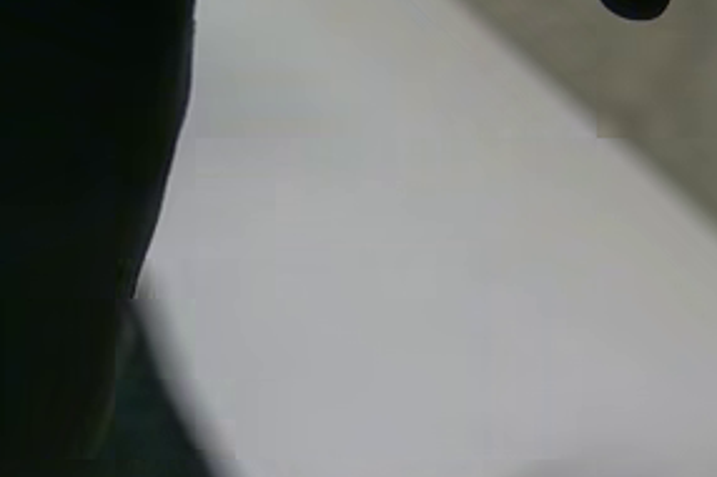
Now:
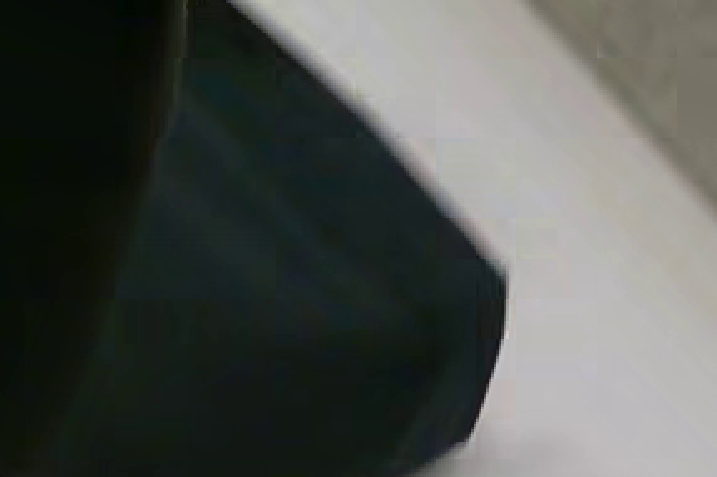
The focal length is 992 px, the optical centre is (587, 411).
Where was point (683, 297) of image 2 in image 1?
[449, 117]
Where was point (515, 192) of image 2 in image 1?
[261, 41]
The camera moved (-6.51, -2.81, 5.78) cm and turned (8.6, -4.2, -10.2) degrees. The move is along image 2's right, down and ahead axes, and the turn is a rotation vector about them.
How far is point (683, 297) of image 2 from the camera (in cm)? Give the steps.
Same point in image 1: (449, 117)
Lens distortion: small
Corrected for the turn = (449, 117) rotated by (-8.6, 4.2, 10.2) degrees = (565, 261)
Disparity in x = 565 − 683 = -118 px
Pixels from centre = 565 − 587 = -22 px
Depth = (focal length × move right − pixels from centre × move ahead) ÷ disparity = (992 × (-6.51) − (-22) × 5.78) ÷ (-118) = (-6457.92 − (-127.16)) ÷ (-118) = -6330.76 ÷ (-118) = 53.7 cm
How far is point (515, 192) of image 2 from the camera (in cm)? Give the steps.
Same point in image 1: (261, 41)
Lens distortion: small
Corrected for the turn = (261, 41) rotated by (-8.6, 4.2, 10.2) degrees = (405, 166)
Disparity in x = 405 − 515 = -110 px
Pixels from centre = 405 − 587 = -182 px
Depth = (focal length × move right − pixels from centre × move ahead) ÷ disparity = (992 × (-6.51) − (-182) × 5.78) ÷ (-110) = (-6457.92 − (-1051.96)) ÷ (-110) = -5405.96 ÷ (-110) = 49.1 cm
